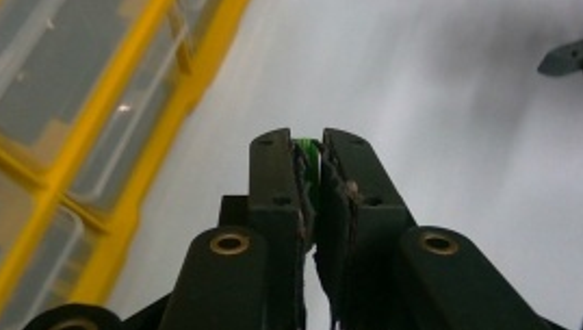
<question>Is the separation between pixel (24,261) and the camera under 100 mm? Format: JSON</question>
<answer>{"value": false}</answer>
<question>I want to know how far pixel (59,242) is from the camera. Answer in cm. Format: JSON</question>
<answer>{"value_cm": 20.9}</answer>
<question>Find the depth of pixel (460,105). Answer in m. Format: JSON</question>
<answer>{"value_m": 0.364}</answer>
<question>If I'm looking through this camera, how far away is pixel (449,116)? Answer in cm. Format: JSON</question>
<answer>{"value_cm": 36.1}</answer>
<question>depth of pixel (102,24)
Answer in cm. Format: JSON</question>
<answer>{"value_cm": 19.9}</answer>
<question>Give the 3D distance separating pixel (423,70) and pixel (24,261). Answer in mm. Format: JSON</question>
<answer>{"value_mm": 303}</answer>
